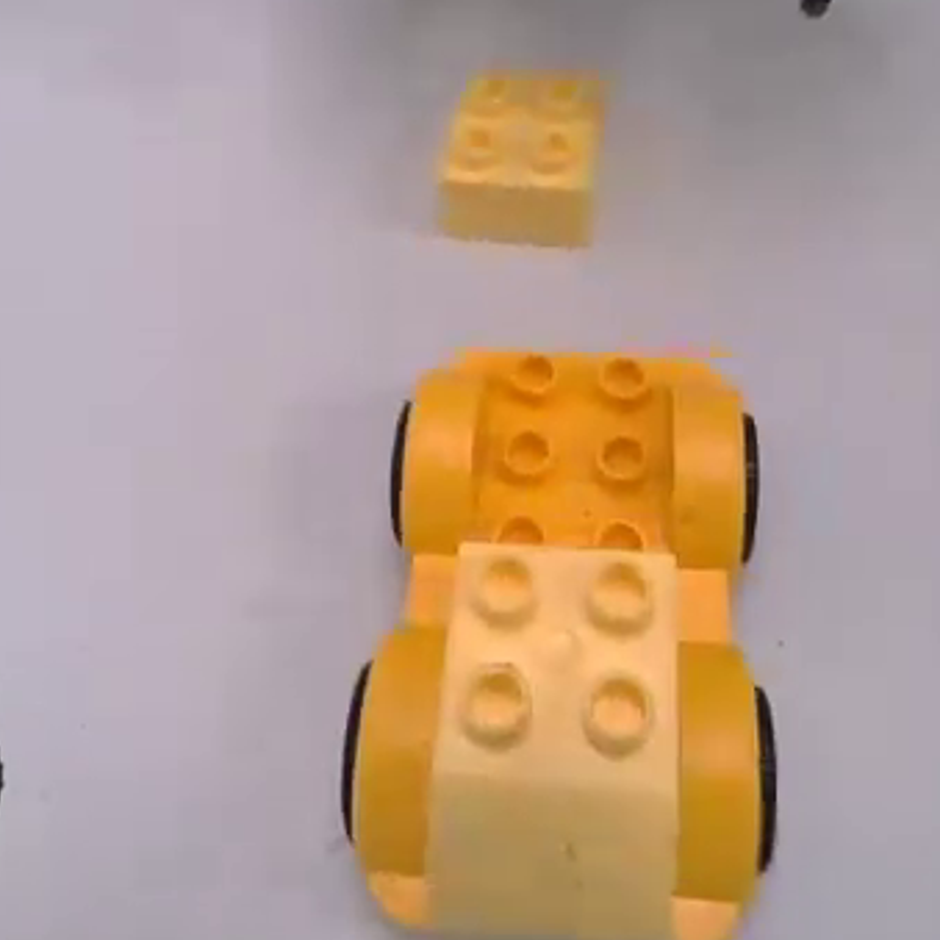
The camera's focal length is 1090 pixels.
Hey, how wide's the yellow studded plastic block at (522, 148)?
0.03 m
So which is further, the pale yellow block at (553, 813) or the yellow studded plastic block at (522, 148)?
the yellow studded plastic block
